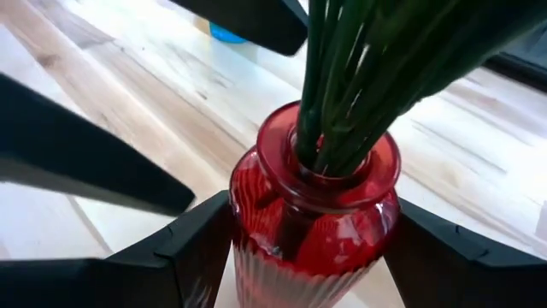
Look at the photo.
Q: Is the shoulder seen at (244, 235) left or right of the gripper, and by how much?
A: Probably 2 cm to the left.
